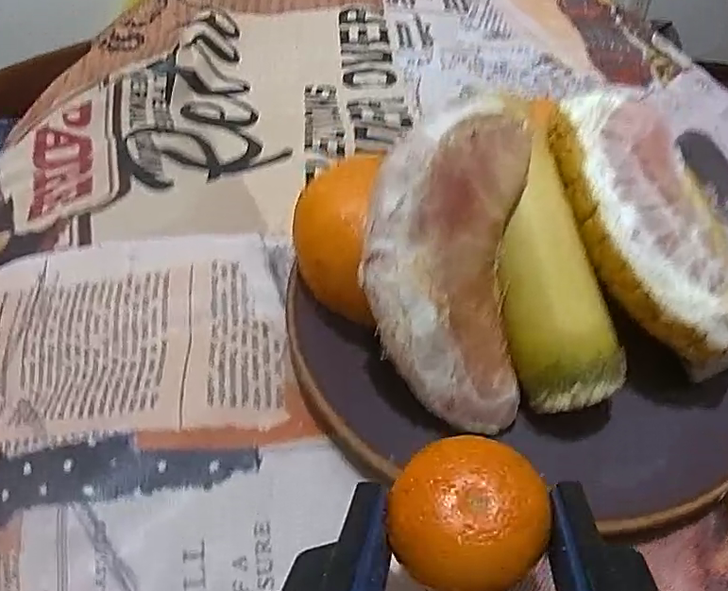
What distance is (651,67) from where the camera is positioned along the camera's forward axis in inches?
16.57

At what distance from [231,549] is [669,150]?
8.07 inches

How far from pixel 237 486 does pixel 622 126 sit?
0.183 metres

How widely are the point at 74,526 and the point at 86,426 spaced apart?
0.118ft

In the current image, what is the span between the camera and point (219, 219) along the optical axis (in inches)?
9.93

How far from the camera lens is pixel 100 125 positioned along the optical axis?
13.34 inches

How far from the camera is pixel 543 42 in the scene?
46.1 cm

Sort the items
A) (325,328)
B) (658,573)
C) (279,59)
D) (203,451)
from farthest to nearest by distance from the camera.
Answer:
(279,59), (325,328), (203,451), (658,573)

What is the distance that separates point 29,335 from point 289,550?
0.446 feet

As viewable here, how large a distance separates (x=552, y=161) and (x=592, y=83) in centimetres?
25.7

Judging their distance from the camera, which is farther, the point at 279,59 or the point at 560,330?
the point at 279,59

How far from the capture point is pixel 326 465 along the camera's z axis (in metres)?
0.174

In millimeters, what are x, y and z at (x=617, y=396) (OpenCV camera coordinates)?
(89, 35, 190)

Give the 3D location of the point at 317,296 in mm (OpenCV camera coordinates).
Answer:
(-16, 0, 203)

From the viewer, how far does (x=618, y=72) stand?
407 millimetres

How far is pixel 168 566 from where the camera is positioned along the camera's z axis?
14.7 cm

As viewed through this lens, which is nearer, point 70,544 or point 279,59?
point 70,544

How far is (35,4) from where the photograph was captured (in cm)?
113.8

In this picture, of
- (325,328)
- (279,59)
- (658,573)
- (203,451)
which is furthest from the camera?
(279,59)

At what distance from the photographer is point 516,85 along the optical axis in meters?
0.400

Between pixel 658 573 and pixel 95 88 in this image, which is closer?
pixel 658 573

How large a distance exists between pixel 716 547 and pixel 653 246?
0.326 feet

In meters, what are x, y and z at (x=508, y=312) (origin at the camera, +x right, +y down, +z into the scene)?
(0.045, 0.005, 0.179)
